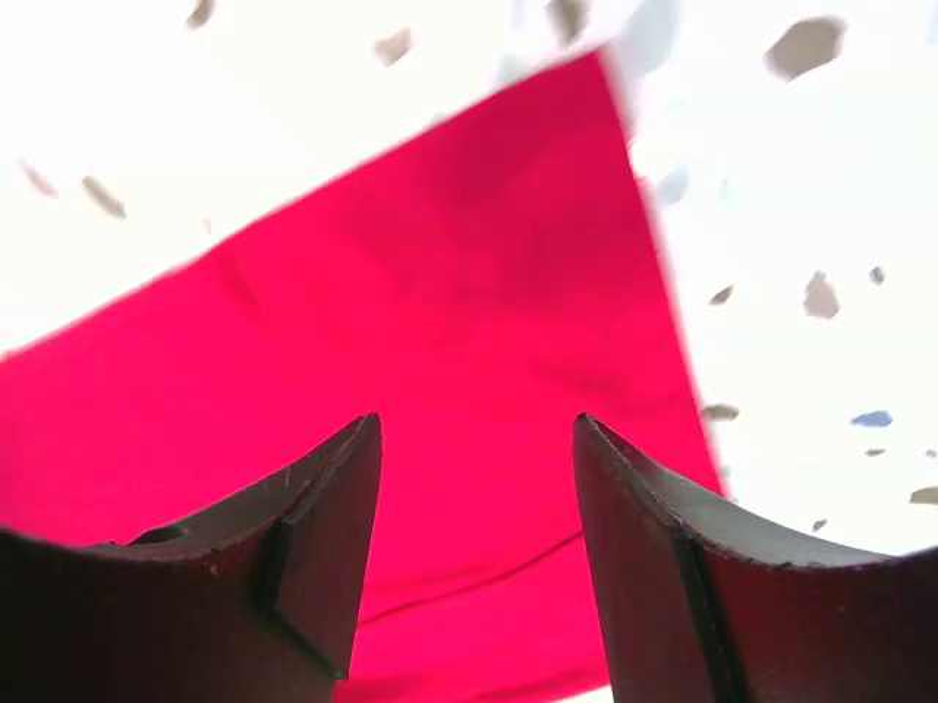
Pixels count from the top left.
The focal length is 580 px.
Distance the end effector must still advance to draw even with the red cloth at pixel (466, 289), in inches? 2.6 inches
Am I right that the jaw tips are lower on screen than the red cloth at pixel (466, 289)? yes
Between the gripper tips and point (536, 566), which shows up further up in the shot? the gripper tips
